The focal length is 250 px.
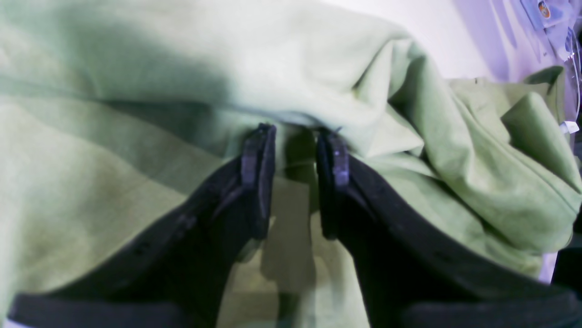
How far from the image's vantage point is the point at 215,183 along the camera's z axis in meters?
0.08

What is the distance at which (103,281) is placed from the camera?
0.164ft

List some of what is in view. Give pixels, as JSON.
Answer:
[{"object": "t-shirt", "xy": [295, 90]}]
